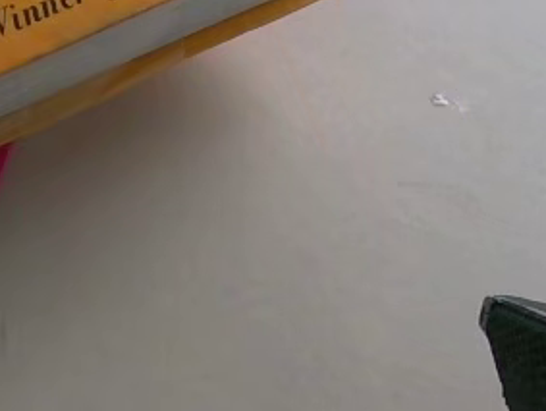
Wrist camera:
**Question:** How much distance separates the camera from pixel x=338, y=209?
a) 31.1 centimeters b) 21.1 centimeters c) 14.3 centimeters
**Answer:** b

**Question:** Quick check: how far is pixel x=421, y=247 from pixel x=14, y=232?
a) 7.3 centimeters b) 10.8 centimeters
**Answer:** b

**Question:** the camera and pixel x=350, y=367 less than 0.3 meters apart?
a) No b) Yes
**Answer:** b

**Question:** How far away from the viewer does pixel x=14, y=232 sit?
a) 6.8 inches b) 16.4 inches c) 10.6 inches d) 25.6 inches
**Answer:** a

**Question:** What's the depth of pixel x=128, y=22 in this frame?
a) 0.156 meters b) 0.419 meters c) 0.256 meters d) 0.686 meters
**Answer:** a

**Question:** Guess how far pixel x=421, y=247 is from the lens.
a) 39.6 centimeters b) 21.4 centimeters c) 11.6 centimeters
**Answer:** b

